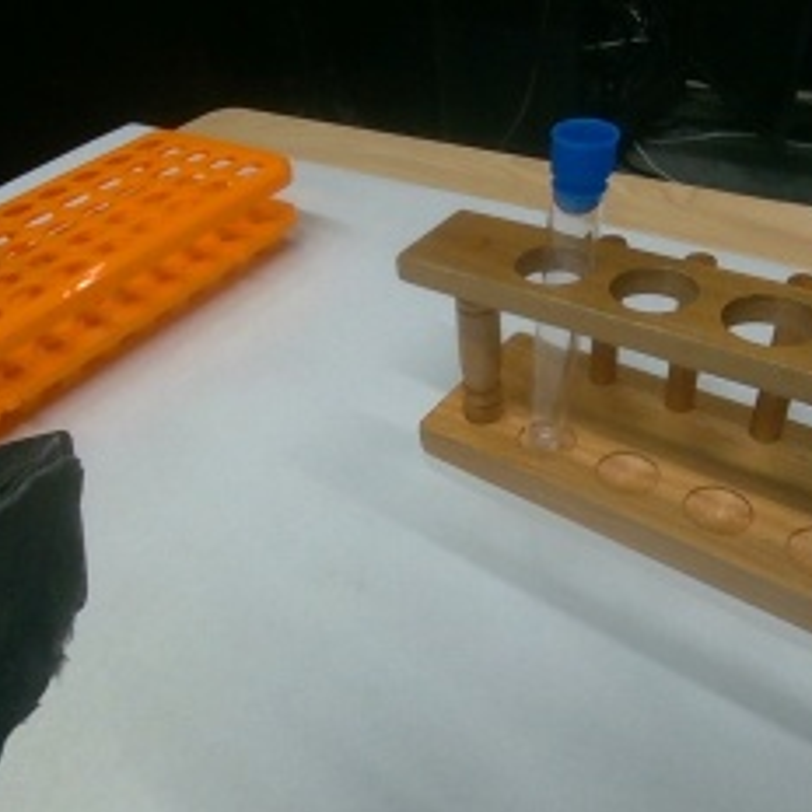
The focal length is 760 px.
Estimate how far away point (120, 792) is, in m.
0.209
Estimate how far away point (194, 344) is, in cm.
37.0
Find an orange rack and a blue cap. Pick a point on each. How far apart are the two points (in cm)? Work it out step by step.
Orange rack: at (26, 292), depth ≈ 34.1 cm
Blue cap: at (582, 138), depth ≈ 18.5 cm
Offset across the image ≈ 20.7 cm
Depth offset = 34.1 - 18.5 = 15.6 cm
Straight-line distance = √(offset across the image² + depth offset²) = √(20.7² + 15.6²) = 25.9 cm
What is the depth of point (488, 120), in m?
1.583
